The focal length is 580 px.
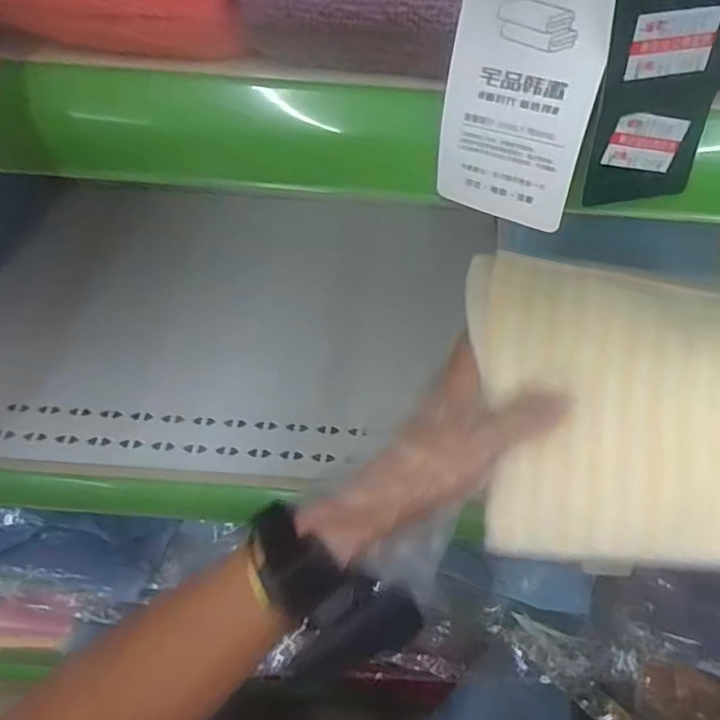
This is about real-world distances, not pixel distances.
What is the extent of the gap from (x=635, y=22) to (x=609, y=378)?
0.197 meters

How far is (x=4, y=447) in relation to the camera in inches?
18.70

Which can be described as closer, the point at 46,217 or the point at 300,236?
the point at 46,217

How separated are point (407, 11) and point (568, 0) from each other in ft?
0.134

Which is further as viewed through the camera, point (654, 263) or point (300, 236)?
point (300, 236)

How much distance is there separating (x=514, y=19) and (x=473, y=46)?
1.2 centimetres

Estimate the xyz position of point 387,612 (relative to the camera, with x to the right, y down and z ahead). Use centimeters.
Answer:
(1.6, 13.6, 31.3)

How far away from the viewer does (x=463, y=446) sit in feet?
0.935

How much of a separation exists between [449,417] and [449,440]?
1.1 centimetres

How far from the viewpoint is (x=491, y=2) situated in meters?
0.147

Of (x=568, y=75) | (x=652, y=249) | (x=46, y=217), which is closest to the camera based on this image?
(x=568, y=75)

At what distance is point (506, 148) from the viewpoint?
161mm

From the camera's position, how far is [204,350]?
2.189ft

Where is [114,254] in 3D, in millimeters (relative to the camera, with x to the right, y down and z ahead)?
(-243, -106, 609)

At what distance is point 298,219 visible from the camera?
0.720m

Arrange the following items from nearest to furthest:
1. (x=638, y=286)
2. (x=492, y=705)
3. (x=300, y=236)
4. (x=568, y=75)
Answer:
1. (x=568, y=75)
2. (x=638, y=286)
3. (x=492, y=705)
4. (x=300, y=236)

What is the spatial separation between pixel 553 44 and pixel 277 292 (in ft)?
1.956

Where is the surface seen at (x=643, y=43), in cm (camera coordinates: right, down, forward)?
(7.1, -7.8, 13.9)

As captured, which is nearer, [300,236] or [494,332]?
[494,332]

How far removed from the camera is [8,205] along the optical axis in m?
0.589

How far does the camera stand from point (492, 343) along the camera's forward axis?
12.28 inches

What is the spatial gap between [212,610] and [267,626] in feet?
0.097

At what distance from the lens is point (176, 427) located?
485 mm
